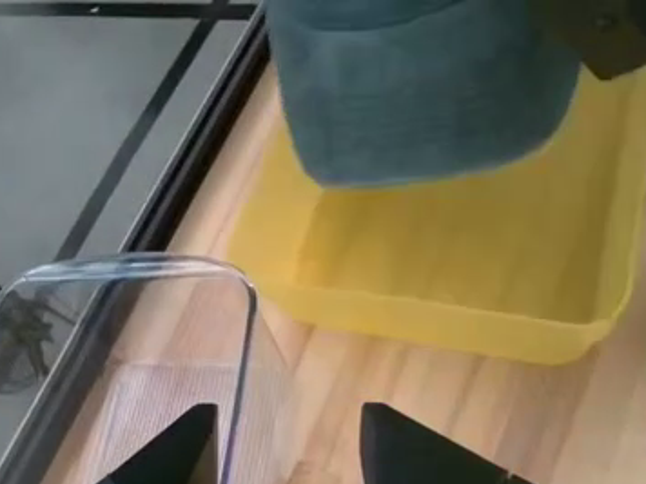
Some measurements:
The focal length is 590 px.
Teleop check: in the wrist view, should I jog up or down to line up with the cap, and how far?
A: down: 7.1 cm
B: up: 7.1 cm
B
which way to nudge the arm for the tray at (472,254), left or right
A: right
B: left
A
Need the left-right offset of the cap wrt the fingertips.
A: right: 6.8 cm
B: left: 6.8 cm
A
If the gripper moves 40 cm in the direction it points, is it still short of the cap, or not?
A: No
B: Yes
A
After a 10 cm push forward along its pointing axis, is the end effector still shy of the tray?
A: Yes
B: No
A
